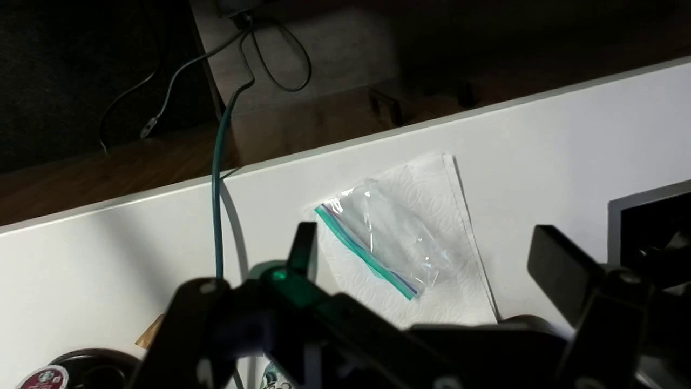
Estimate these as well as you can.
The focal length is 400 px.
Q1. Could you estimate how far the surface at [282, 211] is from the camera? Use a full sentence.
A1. The surface at [282, 211] sits 0.47 meters from the camera.

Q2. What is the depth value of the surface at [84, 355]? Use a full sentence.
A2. The surface at [84, 355] sits 0.50 meters from the camera.

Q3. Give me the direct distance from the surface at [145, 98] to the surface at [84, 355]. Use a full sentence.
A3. The distance of the surface at [145, 98] from the surface at [84, 355] is about 0.94 meters.

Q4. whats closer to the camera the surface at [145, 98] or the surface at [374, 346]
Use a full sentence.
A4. Comparing the surface at [145, 98] and the surface at [374, 346], the smaller distance from the camera belongs to the surface at [374, 346].

